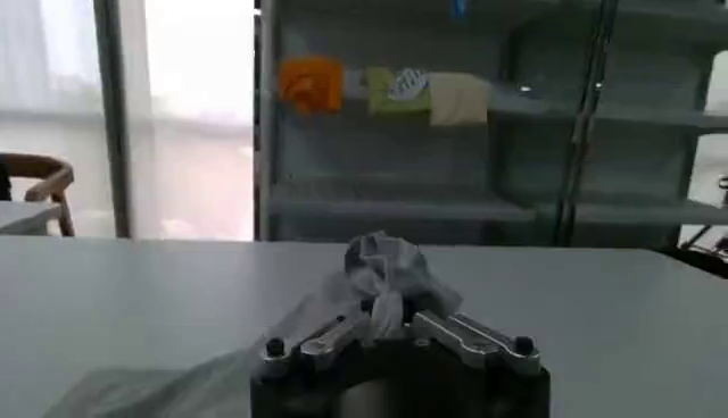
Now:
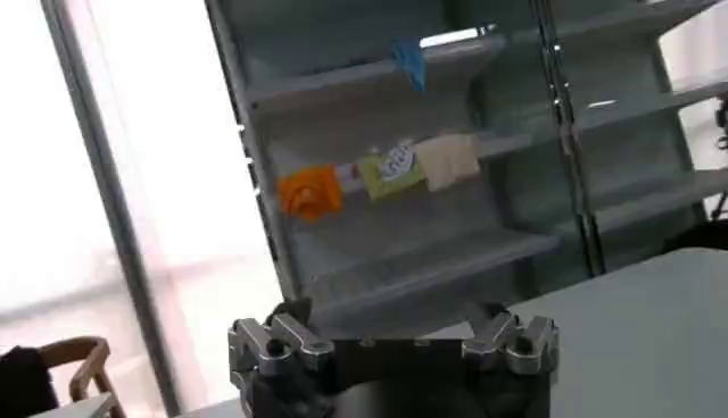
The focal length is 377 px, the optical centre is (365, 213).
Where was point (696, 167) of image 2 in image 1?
[690, 196]
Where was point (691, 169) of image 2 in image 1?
[685, 197]
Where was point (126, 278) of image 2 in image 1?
[106, 116]
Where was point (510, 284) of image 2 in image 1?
[475, 240]
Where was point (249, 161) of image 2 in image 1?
[257, 31]
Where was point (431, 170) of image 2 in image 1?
[438, 104]
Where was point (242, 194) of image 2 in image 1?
[245, 70]
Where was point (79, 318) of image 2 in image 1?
[49, 140]
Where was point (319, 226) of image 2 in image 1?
[311, 127]
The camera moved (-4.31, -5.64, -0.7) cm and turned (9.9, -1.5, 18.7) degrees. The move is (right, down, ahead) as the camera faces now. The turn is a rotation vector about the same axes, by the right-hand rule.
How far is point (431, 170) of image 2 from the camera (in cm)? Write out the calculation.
In image 1: (438, 104)
Lens distortion: small
Without the rotation = (438, 104) rotated by (-9.9, 1.5, -18.7) degrees = (418, 152)
Parallax in y = 152 − 170 = -18 px
Pixels from centre = 152 − 213 = -61 px
Depth = (focal length × move down − pixels from centre × move ahead) ÷ parallax = (377 × (-5.64) − (-61) × (-0.7)) ÷ (-18) = (-2126.28 − 42.7) ÷ (-18) = -2168.98 ÷ (-18) = 120.5 cm
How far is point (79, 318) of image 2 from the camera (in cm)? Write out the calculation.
In image 1: (49, 140)
Lens distortion: small
Without the rotation = (49, 140) rotated by (-9.9, 1.5, -18.7) degrees = (68, 307)
Parallax in x = 68 − 79 = -11 px
Pixels from centre = 68 − 365 = -297 px
Depth = (focal length × move right − pixels from centre × move ahead) ÷ parallax = (377 × (-4.31) − (-297) × (-0.7)) ÷ (-11) = (-1624.87 − 207.9) ÷ (-11) = -1832.77 ÷ (-11) = 166.6 cm
